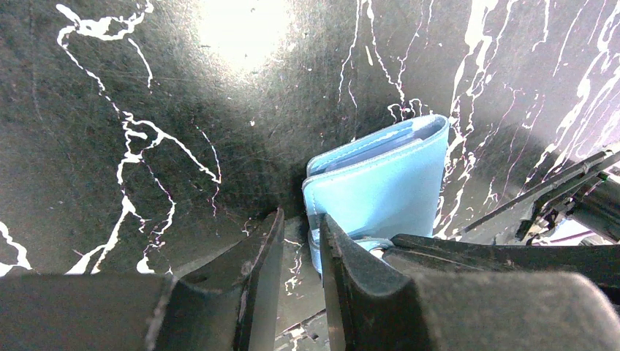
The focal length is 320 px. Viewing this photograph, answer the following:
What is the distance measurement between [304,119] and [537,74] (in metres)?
0.16

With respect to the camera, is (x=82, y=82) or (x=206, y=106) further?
(x=206, y=106)

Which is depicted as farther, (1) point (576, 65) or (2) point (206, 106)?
(1) point (576, 65)

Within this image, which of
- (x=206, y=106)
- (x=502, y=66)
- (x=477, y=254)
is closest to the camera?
(x=206, y=106)

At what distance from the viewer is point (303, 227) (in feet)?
0.54

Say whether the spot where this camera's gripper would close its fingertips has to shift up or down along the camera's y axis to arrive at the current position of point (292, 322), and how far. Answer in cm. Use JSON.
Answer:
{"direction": "down", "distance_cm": 8.2}

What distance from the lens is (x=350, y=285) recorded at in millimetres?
65

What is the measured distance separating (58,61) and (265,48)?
56mm

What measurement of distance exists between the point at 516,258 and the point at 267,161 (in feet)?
0.34

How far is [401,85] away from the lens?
14.1 cm

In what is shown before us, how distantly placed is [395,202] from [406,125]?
0.04m

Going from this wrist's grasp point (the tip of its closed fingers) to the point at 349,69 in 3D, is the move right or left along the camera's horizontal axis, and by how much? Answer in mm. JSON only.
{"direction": "right", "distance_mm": 20}

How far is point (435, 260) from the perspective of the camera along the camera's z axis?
140mm

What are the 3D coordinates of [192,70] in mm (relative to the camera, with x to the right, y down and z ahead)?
(-34, -33, 95)

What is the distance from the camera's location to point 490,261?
12.6 centimetres

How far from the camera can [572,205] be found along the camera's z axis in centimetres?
37.7

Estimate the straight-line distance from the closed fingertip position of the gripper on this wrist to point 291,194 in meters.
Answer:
0.01

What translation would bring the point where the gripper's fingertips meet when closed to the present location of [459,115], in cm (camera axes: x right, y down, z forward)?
(8.9, -5.3, 2.7)

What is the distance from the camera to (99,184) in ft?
0.33

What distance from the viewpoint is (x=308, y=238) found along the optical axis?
159 millimetres

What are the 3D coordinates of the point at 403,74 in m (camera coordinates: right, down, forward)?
(0.044, -0.046, 0.138)

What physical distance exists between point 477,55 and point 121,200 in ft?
0.56

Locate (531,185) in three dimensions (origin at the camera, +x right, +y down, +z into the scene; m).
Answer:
(0.218, 0.006, 0.300)

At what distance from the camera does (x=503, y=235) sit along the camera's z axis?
0.35m

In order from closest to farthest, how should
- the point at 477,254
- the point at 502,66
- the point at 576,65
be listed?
the point at 477,254 → the point at 502,66 → the point at 576,65

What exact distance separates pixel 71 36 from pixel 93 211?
55 millimetres
